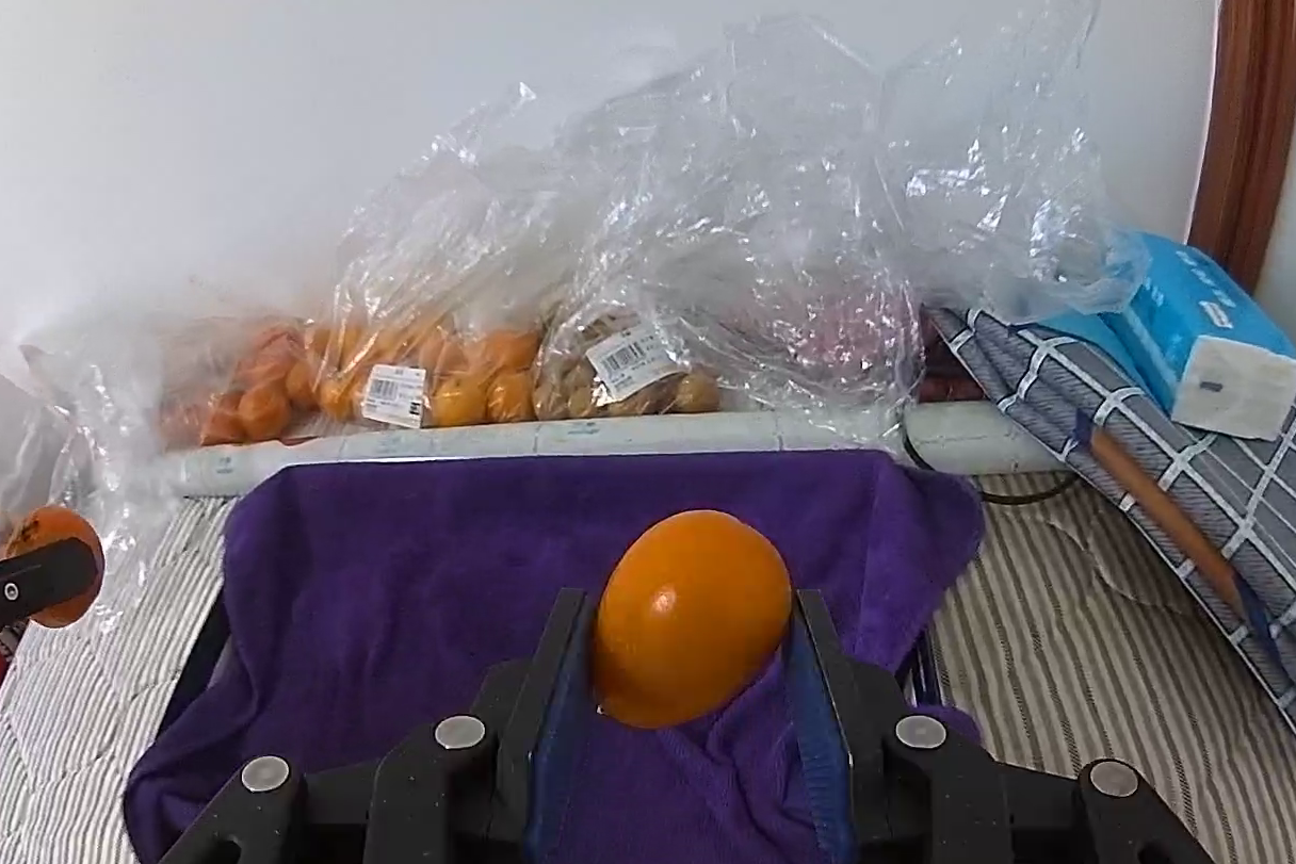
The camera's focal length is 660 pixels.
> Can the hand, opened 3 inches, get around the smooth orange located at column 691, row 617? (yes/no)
yes
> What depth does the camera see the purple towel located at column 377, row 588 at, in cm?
About 29.6 centimeters.
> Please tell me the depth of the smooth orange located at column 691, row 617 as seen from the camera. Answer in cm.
That's 10.2 centimeters.
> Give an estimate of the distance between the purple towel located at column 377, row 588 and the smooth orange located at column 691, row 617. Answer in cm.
That's roughly 25.3 centimeters.
